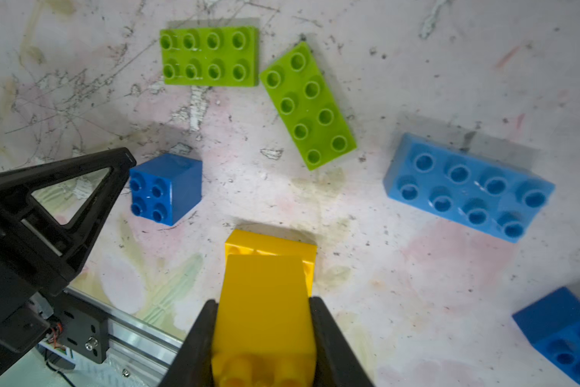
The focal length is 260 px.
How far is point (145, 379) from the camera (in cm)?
29.1
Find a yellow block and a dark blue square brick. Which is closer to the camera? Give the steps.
Yellow block: at (264, 351), depth: about 7.6 cm
Dark blue square brick: at (164, 180), depth: about 16.2 cm
Depths: 7.6 < 16.2
Answer: yellow block
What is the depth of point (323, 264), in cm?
18.7
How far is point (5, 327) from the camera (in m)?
0.124
